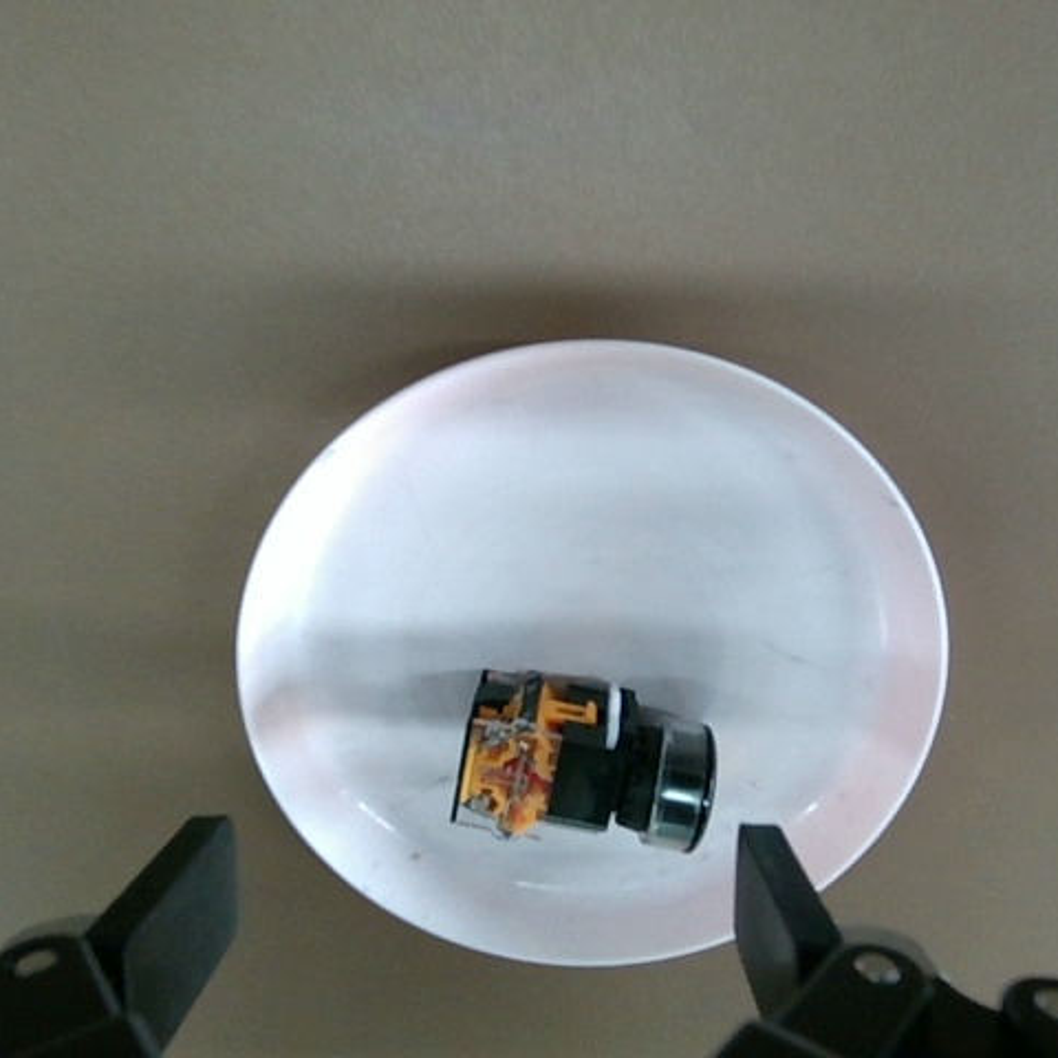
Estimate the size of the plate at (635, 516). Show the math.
Real span: about 18.2 cm
Edges: (239, 653), (946, 653)
Apparent span = 946 - 239 = 707 px
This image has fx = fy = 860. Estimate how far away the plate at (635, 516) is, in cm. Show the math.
Distance = focal length * real span / apparent span = 860 * 18.2 / 707 = 22.1 cm
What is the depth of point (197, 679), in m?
0.245
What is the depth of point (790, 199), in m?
0.202
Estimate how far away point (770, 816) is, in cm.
25.7
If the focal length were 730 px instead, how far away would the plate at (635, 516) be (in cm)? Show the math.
Distance = focal length * real span / apparent span = 730 * 18.2 / 707 = 18.8 cm
